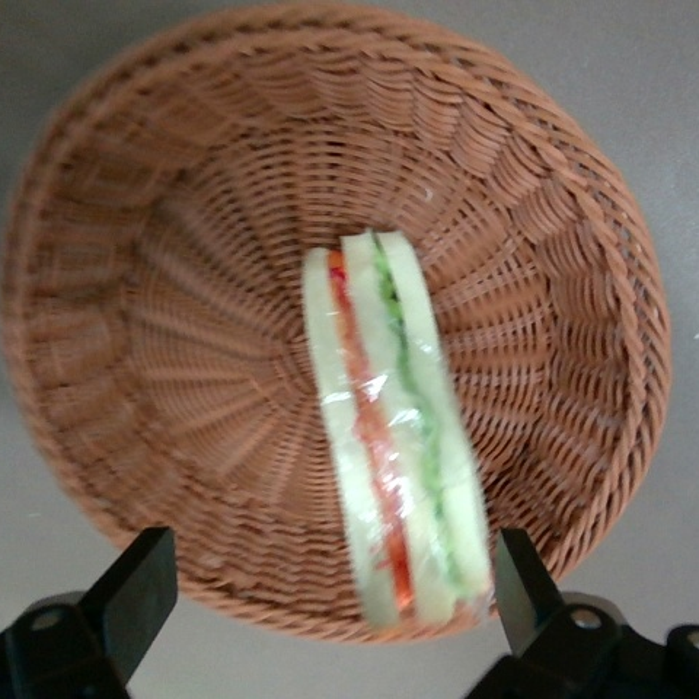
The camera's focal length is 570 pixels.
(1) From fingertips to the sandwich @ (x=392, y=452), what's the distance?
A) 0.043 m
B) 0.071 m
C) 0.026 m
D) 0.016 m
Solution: A
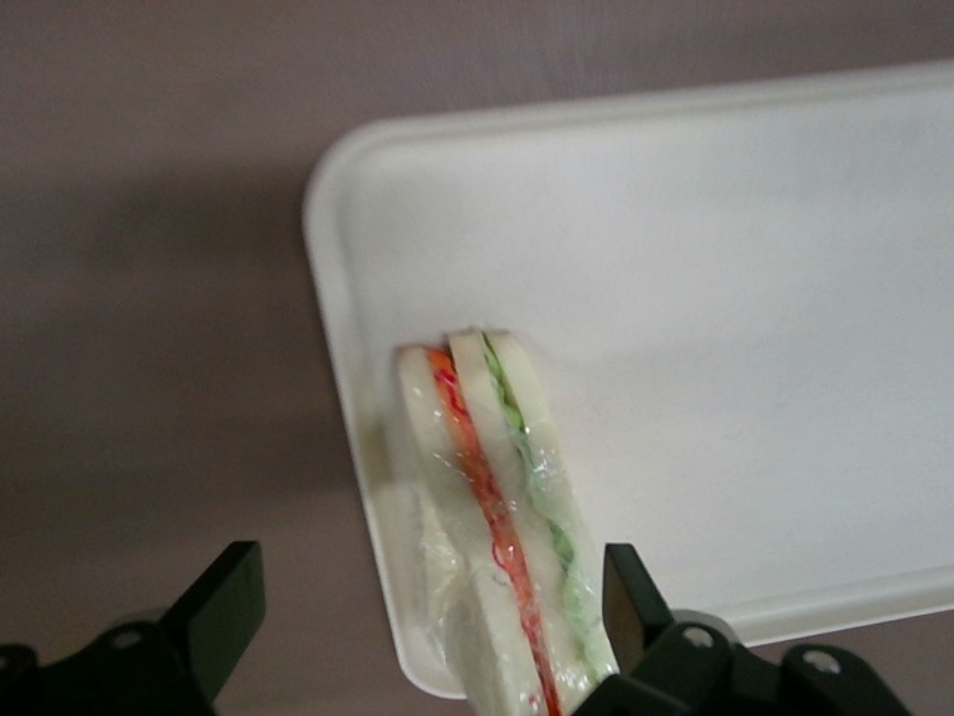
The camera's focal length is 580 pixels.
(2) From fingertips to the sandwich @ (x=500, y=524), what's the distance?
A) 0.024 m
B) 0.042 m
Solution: B
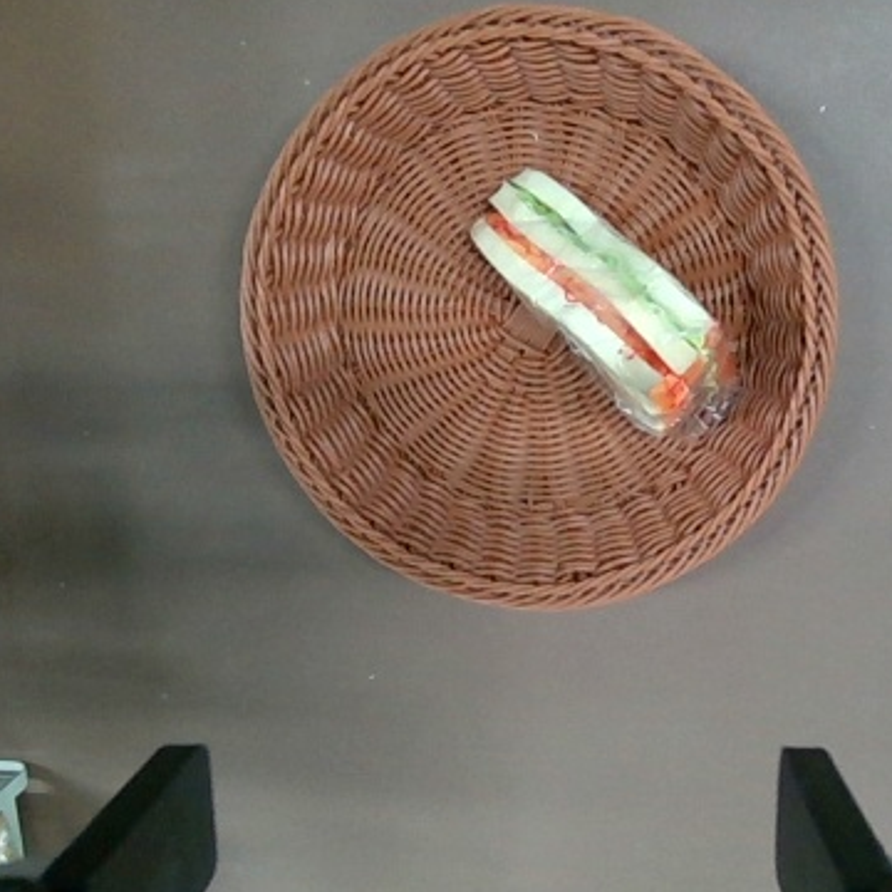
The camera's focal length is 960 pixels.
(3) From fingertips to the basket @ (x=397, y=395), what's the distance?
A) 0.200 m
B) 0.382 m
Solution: B
